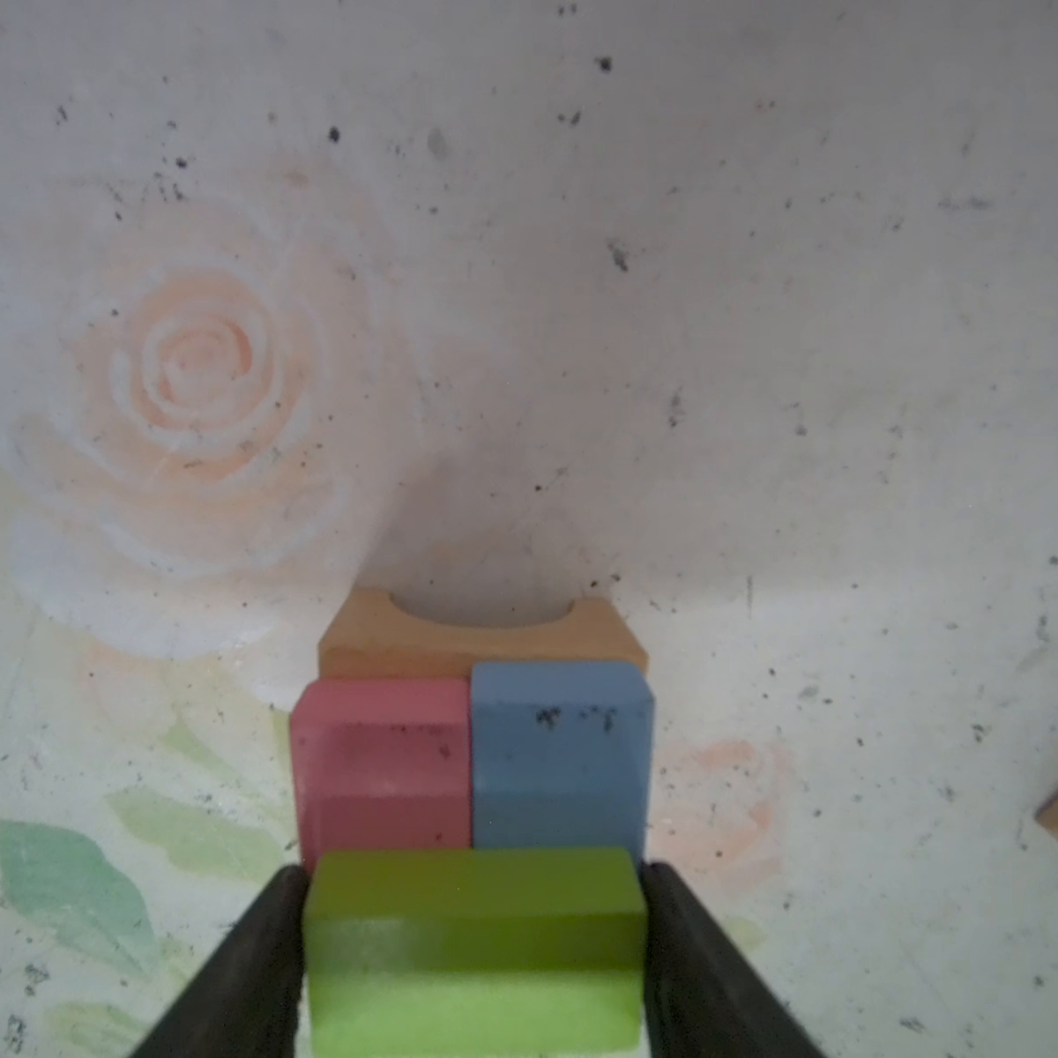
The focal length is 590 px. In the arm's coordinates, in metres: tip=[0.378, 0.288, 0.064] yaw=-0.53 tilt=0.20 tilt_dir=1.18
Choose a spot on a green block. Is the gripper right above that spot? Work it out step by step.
Green block: pixel (474, 972)
Where the gripper would land: (467, 900)
Offset right in the picture ≈ 0.002 m
Offset up in the picture ≈ -0.003 m
Picture right, in the arm's axes = (cos(yaw), sin(yaw)) = (cos(-0.53), sin(-0.53)) = (0.863, -0.506)
Picture up, in the arm's axes = (-sin(yaw), cos(yaw)) = (0.506, 0.863)
Move = offset right · picture right + offset up · picture up = 0.002 · (0.863, -0.506) + (-0.003) · (0.506, 0.863) = (0.000, -0.004) m
Target = tip + move = (0.378, 0.288) + (0.000, -0.004) = (0.378, 0.284) m
Distance to move = √(0.000² + (-0.004)²) = 0.004 m
Lined up (within 0.02 m)? 0.004 < 0.02, so yes
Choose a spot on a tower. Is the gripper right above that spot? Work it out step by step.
Tower: pixel (386, 769)
Where the gripper would land: (467, 900)
Offset right in the picture ≈ -0.013 m
Offset up in the picture ≈ 0.019 m
Picture right, in the arm's axes = (cos(yaw), sin(yaw)) = (cos(-0.53), sin(-0.53)) = (0.863, -0.506)
Picture up, in the arm's axes = (-sin(yaw), cos(yaw)) = (0.506, 0.863)
Move = offset right · picture right + offset up · picture up = -0.013 · (0.863, -0.506) + 0.019 · (0.506, 0.863) = (-0.002, 0.023) m
Target = tip + move = (0.378, 0.288) + (-0.002, 0.023) = (0.376, 0.311) m
Distance to move = √((-0.002)² + 0.023²) = 0.023 m
Lined up (within 0.02 m)? 0.023 ≥ 0.02, so no
